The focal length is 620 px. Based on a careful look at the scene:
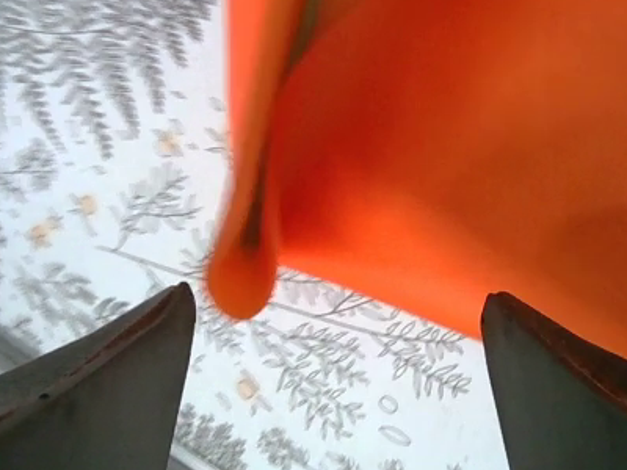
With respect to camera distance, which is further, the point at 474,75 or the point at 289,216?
the point at 289,216

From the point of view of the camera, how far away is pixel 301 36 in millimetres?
190

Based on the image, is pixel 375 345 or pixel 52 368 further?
pixel 375 345

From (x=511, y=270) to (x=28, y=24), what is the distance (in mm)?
227

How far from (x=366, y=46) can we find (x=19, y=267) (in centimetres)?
22.1

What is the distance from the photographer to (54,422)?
0.08 metres

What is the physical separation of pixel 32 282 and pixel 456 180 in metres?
0.23

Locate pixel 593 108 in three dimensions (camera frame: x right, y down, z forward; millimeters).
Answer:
(72, -32, 153)

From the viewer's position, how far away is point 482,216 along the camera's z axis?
17.4 cm

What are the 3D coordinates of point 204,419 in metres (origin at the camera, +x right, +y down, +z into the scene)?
(-0.045, 0.077, 0.262)

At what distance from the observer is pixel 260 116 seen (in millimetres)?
203

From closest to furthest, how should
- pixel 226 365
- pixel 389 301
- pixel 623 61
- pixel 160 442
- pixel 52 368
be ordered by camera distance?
1. pixel 52 368
2. pixel 160 442
3. pixel 623 61
4. pixel 389 301
5. pixel 226 365

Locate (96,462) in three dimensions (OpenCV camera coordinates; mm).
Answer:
(-33, 35, 95)

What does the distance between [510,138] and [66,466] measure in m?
0.13

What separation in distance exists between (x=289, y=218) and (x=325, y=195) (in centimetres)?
1.6

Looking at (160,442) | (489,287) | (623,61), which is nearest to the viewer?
(160,442)

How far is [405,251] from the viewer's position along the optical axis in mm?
188

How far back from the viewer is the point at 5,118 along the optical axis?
293mm

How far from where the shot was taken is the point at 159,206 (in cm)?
24.9

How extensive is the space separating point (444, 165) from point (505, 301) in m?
0.06

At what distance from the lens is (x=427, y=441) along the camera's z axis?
204 mm

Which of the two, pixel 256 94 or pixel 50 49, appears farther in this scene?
pixel 50 49

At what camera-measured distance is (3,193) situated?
0.31 m
